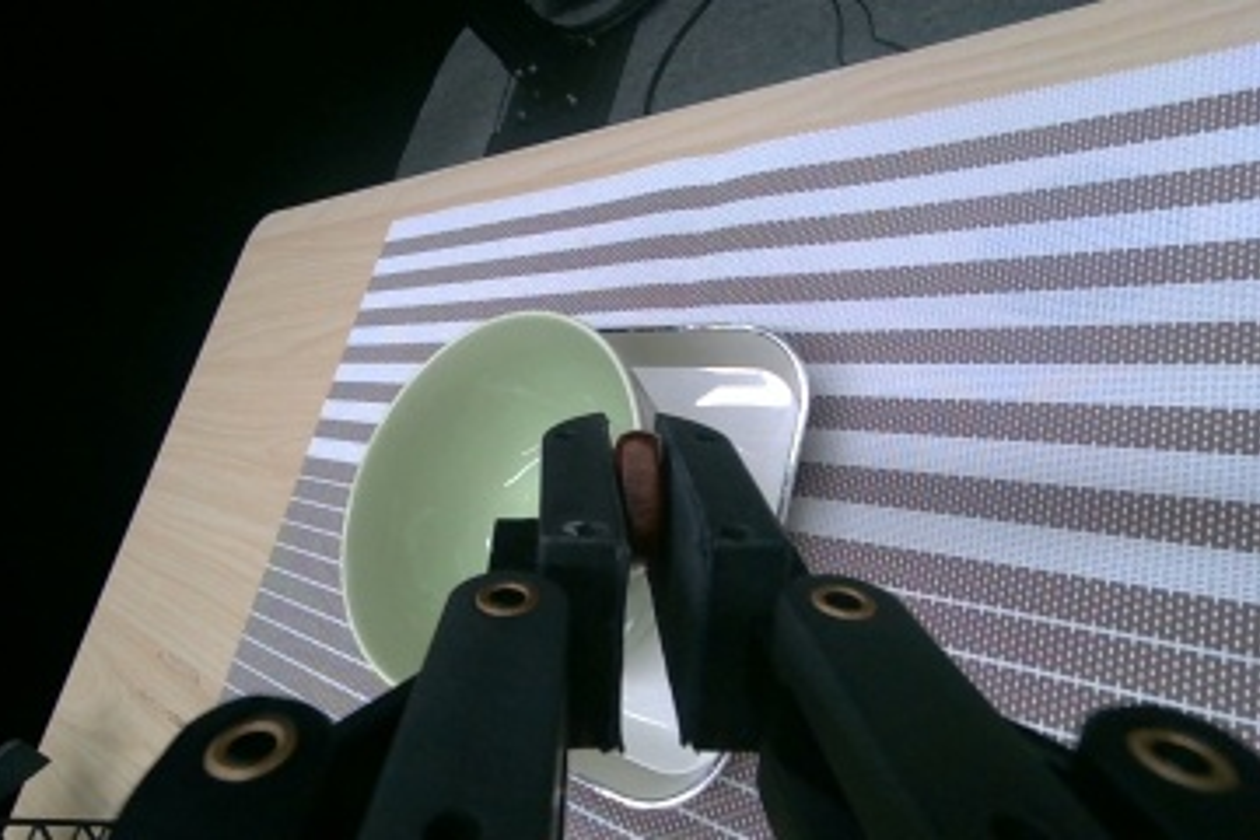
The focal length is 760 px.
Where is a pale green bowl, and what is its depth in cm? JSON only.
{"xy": [530, 372], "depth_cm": 26.4}
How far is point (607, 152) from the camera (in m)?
0.359
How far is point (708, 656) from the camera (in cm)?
7.7
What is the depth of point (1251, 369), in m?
0.179
